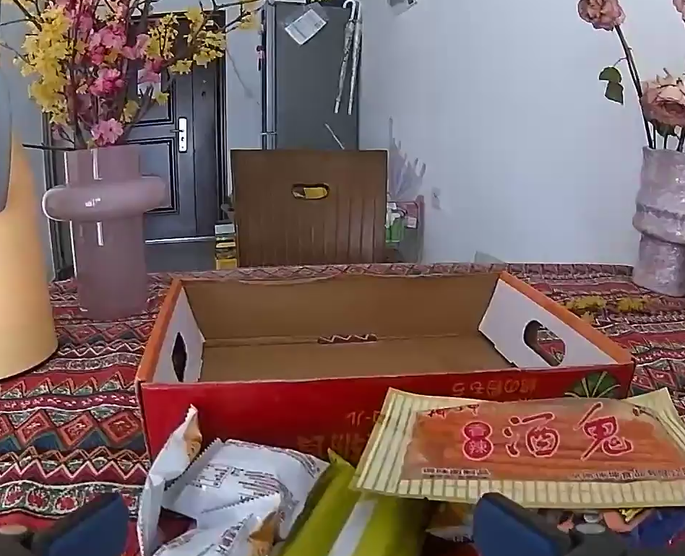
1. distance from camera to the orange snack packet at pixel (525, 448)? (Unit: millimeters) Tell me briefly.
Depth: 228 millimetres.
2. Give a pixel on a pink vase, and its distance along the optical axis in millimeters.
(107, 222), 561 millimetres
